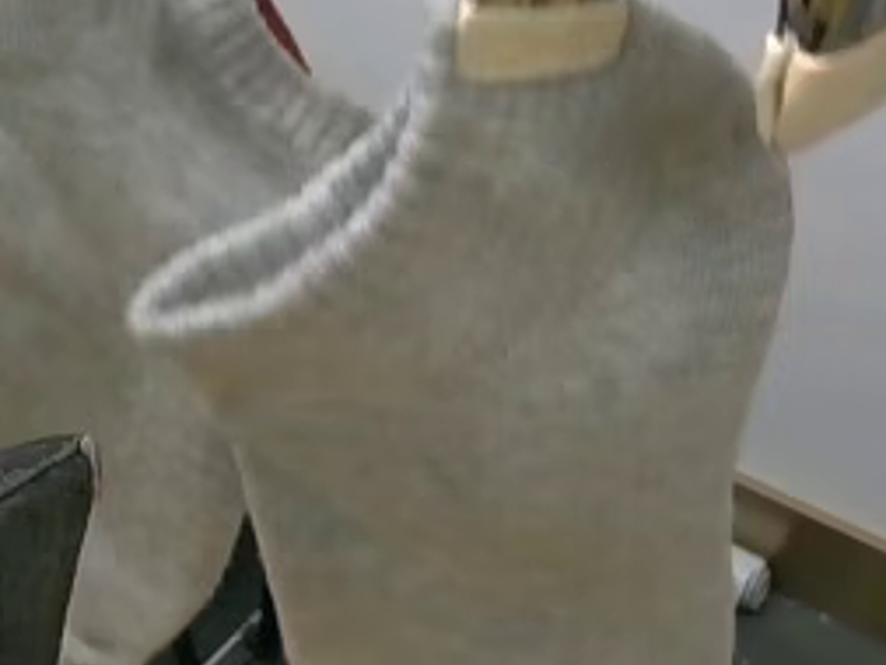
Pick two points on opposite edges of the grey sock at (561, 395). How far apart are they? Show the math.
Real span: about 8.3 cm
Opposite edges: (259, 533), (779, 296)
Span in the image = sqrt((779 - 259)^2 + (533 - 296)^2) = 571 px
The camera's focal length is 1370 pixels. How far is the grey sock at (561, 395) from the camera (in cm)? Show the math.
Depth = focal length * real span / span in the image = 1370 * 8.3 / 571 = 19.9 cm
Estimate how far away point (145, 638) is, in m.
0.288
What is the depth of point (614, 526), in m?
0.202
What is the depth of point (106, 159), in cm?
23.0
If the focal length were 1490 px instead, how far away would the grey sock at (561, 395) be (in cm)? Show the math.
Depth = focal length * real span / span in the image = 1490 * 8.3 / 571 = 21.7 cm
